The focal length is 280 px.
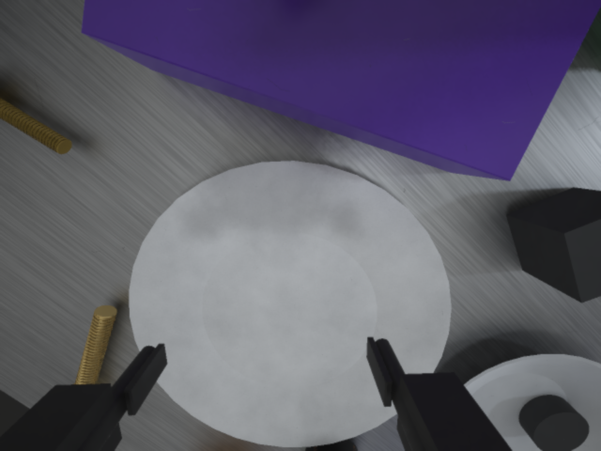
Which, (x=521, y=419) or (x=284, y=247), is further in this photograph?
(x=521, y=419)

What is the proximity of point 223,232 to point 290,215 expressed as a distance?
5.2cm

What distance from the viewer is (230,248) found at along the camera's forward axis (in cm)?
21.9

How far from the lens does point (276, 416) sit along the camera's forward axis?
0.251m

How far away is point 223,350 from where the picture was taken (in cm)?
24.3

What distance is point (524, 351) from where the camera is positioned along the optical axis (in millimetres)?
241

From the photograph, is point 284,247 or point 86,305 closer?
point 284,247

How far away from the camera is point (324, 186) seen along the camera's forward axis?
195mm

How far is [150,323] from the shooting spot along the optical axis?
22.7 cm

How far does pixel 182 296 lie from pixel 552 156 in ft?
0.972

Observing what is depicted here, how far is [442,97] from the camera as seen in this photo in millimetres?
134

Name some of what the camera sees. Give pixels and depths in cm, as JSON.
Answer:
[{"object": "cube", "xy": [562, 241], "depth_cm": 16.7}, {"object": "cap", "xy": [553, 424], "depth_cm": 23.2}, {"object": "bolt", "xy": [96, 345], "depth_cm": 22.8}, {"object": "plate", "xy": [287, 301], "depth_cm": 22.9}]

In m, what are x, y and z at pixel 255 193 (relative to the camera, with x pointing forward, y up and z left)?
(0.199, 0.023, 0.032)

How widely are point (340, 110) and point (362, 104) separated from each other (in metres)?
0.011

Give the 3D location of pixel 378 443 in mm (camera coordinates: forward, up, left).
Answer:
(270, -210, -76)

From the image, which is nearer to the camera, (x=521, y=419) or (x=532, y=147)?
(x=532, y=147)

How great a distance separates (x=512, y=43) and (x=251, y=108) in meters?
0.148

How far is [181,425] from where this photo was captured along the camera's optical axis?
10.66 inches
